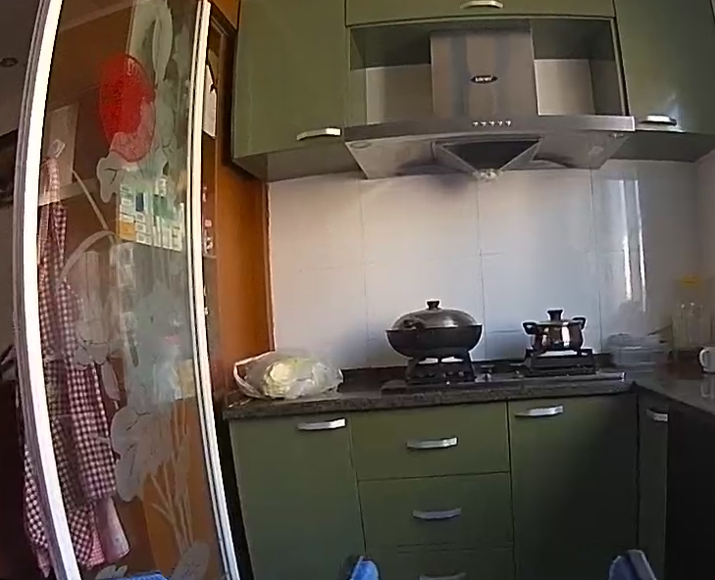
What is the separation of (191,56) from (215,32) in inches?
8.79

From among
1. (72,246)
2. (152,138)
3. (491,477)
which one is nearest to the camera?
(72,246)

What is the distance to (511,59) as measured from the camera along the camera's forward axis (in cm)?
202.1

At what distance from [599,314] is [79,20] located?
2.021 metres

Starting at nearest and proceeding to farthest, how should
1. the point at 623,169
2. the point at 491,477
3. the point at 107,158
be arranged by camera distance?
the point at 107,158
the point at 491,477
the point at 623,169

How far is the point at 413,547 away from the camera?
5.753 ft

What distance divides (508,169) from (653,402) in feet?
3.678

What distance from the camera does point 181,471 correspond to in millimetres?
1588

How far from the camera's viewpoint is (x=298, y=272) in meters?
2.426

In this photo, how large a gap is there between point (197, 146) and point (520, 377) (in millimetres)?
1255

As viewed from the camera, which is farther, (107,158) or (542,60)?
(542,60)

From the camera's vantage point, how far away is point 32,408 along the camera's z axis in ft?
3.274

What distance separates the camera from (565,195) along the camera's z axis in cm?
227.0

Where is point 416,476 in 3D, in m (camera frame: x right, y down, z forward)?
(0.171, 0.560, 1.754)

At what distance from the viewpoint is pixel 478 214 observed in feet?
7.604

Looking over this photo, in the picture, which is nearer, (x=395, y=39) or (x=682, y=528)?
(x=682, y=528)

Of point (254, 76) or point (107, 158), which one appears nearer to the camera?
point (107, 158)

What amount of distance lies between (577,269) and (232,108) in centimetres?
143.3

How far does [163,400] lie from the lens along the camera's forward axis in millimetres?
1550

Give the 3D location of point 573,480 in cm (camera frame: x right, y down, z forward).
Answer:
(64.6, 56.7, 167.2)

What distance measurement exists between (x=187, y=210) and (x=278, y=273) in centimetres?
69.3

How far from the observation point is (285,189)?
245.5 centimetres

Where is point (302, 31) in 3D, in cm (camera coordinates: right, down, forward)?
(-23.7, -95.2, 208.0)
